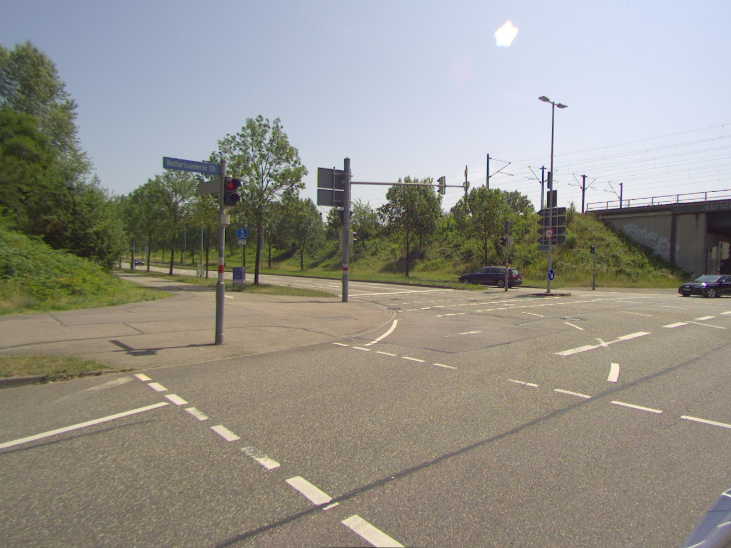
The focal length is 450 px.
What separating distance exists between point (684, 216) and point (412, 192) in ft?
79.9

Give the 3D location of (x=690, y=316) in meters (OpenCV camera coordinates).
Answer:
(10.19, 1.29, 14.07)

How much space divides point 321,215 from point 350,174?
47.6 metres

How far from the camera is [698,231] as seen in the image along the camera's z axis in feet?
128

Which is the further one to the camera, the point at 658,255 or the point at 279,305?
the point at 658,255

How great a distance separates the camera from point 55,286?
15851mm

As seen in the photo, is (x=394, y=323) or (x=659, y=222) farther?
(x=659, y=222)

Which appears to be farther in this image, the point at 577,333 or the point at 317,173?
the point at 317,173

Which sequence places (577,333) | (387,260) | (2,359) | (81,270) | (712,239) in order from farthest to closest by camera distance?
(387,260) > (712,239) > (81,270) > (577,333) > (2,359)

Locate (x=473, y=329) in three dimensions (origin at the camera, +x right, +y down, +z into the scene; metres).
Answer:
(2.71, 1.35, 11.36)

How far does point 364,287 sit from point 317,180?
11425 mm

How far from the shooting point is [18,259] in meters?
16.2

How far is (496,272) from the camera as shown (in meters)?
32.4

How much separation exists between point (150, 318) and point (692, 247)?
44.1 metres

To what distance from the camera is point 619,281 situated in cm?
3537

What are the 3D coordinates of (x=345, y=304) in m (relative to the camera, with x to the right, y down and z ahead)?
(-0.78, 1.18, 18.14)

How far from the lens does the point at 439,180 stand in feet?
76.6

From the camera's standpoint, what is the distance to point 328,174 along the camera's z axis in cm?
2002

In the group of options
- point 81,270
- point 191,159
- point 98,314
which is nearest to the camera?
point 191,159

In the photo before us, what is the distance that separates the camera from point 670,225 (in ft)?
134

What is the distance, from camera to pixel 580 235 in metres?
43.5

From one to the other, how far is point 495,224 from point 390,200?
11.5 m

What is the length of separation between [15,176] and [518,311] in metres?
31.0
